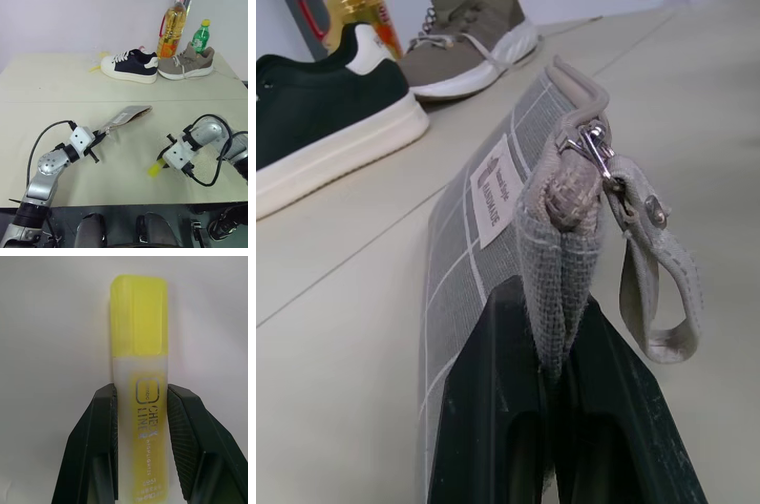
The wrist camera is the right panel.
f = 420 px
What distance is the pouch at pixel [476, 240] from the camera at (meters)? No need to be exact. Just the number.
0.14
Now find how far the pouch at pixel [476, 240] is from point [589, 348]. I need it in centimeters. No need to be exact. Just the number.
9
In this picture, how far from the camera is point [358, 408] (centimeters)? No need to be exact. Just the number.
16
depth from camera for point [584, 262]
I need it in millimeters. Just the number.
63
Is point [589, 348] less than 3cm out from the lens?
No
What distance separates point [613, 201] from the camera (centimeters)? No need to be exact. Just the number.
7
